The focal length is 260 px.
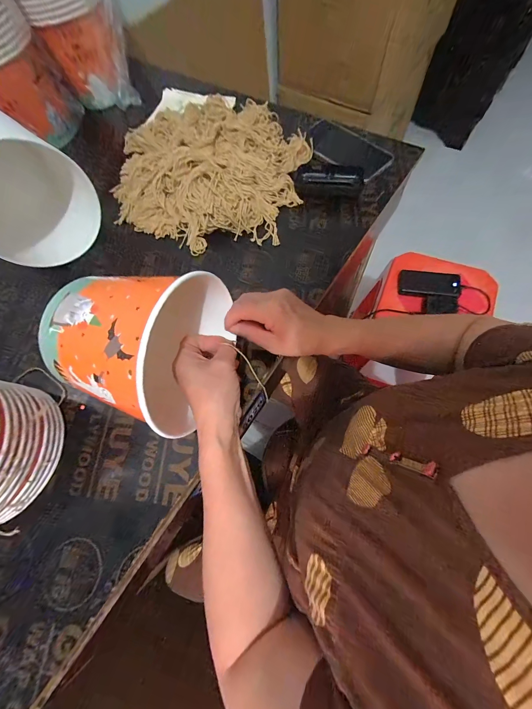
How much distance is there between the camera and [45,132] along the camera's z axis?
0.50 metres

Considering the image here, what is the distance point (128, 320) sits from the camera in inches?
8.19

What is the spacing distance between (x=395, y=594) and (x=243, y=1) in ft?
2.38

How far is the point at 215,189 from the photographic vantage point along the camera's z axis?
1.311 feet

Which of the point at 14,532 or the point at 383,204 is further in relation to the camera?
the point at 383,204

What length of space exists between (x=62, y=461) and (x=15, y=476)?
54 millimetres

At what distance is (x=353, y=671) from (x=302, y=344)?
24.2 cm

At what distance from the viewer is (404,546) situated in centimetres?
16.1

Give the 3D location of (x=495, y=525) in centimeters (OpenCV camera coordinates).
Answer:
(12.4, 9.2, 14.2)

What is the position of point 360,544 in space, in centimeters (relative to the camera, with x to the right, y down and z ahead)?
(6.5, 13.2, 18.2)

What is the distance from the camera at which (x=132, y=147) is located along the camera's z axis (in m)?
0.51

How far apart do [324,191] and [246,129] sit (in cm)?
16.7

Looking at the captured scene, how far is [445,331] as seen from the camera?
1.086ft

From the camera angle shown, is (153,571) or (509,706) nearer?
(509,706)

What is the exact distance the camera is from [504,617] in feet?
0.38

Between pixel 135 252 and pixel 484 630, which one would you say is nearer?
pixel 484 630

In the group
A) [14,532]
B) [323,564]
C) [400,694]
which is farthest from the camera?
[14,532]

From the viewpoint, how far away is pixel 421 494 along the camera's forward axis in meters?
0.18

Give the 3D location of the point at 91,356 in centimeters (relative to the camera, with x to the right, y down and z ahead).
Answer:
(-14.7, 0.1, 22.0)

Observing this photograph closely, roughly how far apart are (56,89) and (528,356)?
0.83 m

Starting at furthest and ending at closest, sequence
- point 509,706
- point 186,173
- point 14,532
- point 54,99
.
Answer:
point 54,99
point 186,173
point 14,532
point 509,706

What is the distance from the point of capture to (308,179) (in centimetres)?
44.4

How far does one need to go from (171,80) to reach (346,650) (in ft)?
3.37
